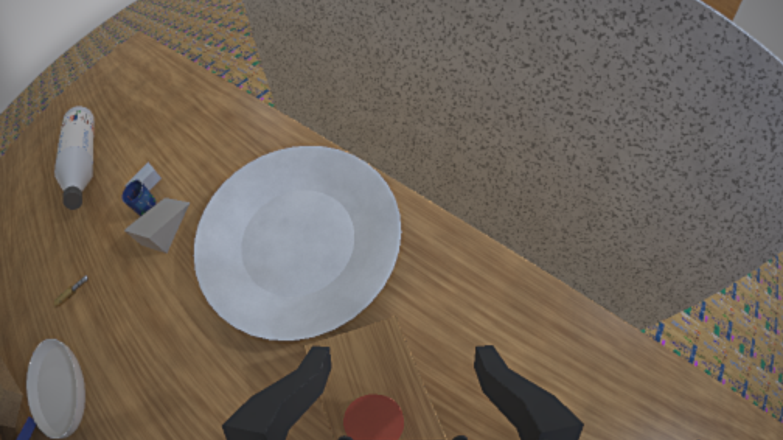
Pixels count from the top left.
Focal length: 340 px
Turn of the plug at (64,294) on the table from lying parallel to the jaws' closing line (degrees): 39
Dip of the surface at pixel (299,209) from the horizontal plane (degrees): 0
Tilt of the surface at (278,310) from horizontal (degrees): 26
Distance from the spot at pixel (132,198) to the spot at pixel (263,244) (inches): 7.5
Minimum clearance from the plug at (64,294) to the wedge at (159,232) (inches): 3.5
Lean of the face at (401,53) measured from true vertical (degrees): 0
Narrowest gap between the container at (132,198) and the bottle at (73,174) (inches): 3.7
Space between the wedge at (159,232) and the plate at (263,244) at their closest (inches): 1.8
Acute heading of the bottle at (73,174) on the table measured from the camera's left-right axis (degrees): 53
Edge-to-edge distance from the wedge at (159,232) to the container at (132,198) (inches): 0.3
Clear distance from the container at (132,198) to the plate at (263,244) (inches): 3.7
